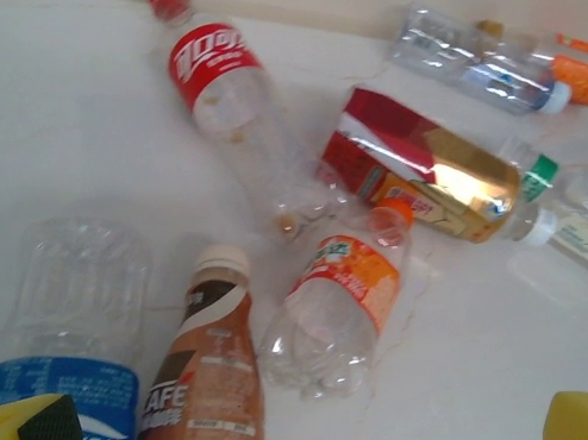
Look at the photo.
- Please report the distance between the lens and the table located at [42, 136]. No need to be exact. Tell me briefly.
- It's roughly 318 mm from the lens.
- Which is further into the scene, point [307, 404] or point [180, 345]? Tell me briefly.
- Point [307, 404] is more distant.
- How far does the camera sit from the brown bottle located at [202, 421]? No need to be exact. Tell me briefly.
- Depth: 195 mm.
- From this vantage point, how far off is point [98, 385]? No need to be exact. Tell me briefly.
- Depth: 194 mm.
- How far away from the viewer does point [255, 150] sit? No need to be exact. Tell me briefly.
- Looks like 311 mm.
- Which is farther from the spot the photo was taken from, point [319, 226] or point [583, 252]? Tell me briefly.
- Point [583, 252] is farther.
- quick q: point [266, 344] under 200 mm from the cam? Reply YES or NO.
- NO
